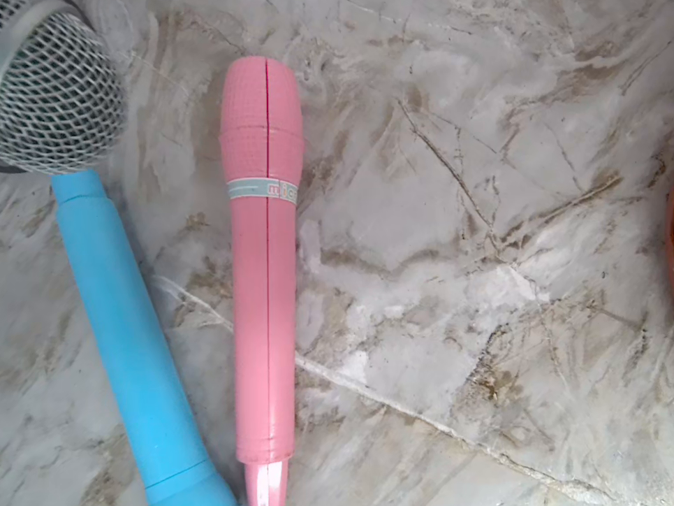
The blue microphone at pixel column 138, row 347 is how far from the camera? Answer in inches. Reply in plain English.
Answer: The depth of the blue microphone at pixel column 138, row 347 is 10.2 in.
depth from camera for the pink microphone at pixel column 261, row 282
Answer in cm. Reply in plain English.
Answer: The depth of the pink microphone at pixel column 261, row 282 is 25.3 cm.
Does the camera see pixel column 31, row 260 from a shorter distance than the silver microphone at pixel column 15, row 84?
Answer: Nope.
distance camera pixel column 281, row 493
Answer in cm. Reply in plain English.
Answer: From the lens, pixel column 281, row 493 is about 24.7 cm away.
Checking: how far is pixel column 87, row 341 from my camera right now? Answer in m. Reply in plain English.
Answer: From where the picture was taken, pixel column 87, row 341 is about 0.298 m away.
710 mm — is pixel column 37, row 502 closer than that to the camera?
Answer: Yep.
